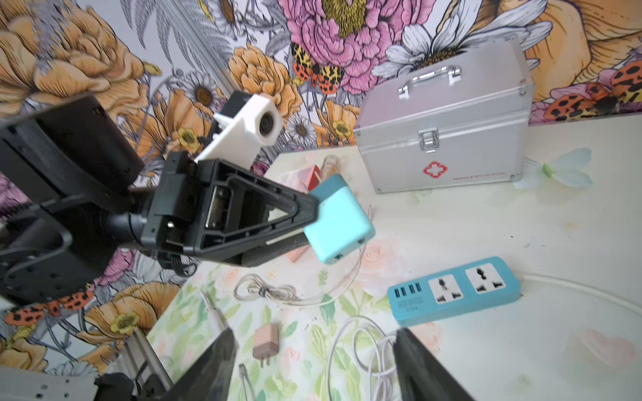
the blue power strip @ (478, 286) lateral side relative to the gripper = Right.
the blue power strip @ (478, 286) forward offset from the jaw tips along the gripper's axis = 7 inches.
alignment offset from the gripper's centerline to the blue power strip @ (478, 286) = Right: 9 inches / down: 5 inches.
